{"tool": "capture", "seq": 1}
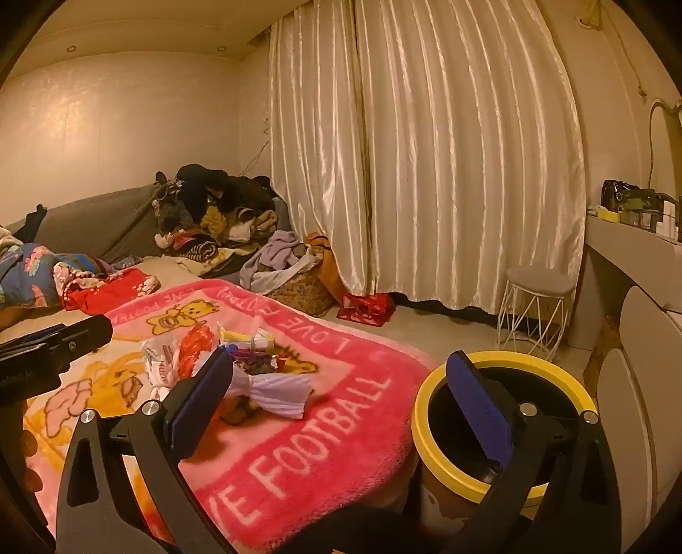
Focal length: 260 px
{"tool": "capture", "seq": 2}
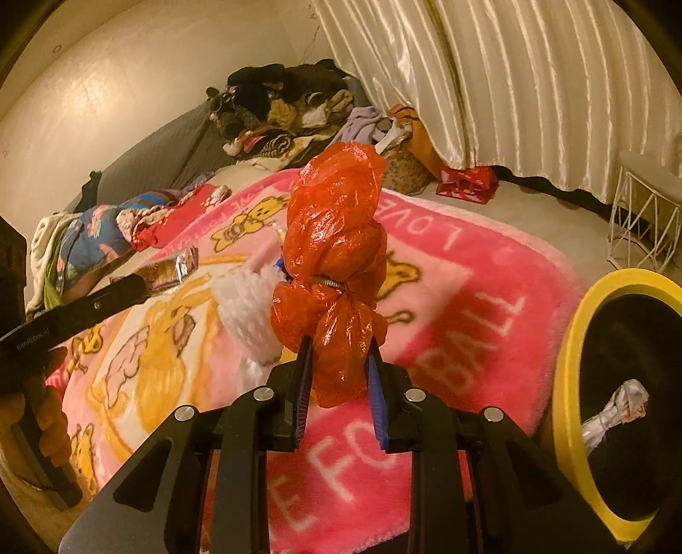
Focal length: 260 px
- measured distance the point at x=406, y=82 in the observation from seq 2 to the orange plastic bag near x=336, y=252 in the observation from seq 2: 1.5 meters
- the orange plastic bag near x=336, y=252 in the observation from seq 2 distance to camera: 0.1 meters
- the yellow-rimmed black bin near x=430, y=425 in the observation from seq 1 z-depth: 0.3 meters
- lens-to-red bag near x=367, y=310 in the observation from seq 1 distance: 1.6 meters
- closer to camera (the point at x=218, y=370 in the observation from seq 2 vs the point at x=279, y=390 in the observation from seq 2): the point at x=279, y=390 in the observation from seq 2
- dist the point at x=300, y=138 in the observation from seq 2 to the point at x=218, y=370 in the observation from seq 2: 1.6 meters
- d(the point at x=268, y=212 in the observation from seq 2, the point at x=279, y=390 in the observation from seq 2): 0.6 meters
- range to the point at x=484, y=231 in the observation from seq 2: 0.3 meters
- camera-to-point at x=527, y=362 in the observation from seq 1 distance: 0.3 meters
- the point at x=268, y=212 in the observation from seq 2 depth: 0.6 meters
